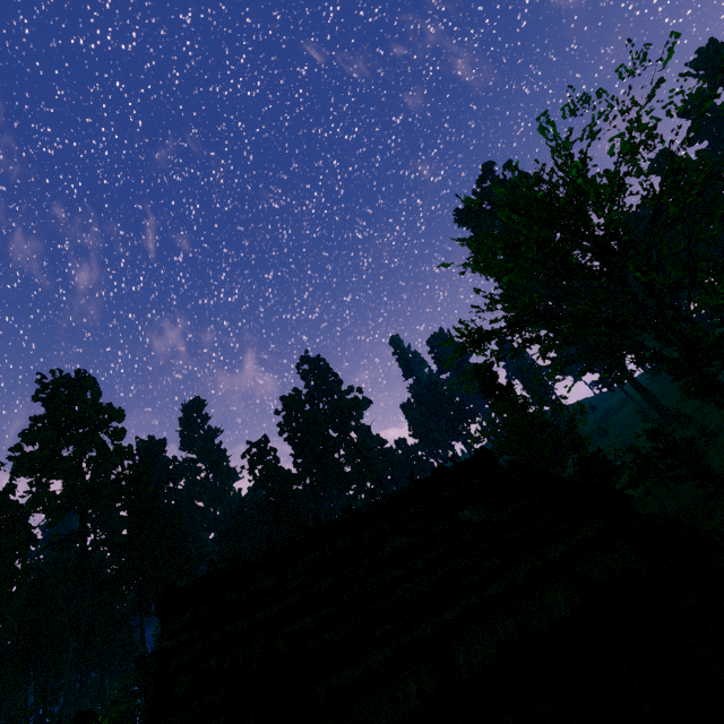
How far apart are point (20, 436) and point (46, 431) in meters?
4.93

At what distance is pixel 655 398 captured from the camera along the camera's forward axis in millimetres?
59688

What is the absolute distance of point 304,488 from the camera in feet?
227

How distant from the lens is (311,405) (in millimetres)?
76812

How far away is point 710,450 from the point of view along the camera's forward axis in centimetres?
4525

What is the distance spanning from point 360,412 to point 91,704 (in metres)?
72.7

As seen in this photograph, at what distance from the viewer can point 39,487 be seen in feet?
168

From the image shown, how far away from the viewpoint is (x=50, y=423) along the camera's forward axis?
5456 cm

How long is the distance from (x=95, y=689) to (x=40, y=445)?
5132cm

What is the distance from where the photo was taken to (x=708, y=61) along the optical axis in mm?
77938

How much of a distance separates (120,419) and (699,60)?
138540 mm

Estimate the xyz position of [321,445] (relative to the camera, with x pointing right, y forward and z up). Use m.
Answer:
(-7.67, 69.12, -15.88)

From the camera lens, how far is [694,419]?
5841cm

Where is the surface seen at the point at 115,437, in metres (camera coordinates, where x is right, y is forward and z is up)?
(-38.70, 56.94, -11.83)

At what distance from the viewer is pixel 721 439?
152 feet

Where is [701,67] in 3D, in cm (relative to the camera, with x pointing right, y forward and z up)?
(7348, 7825, 6370)
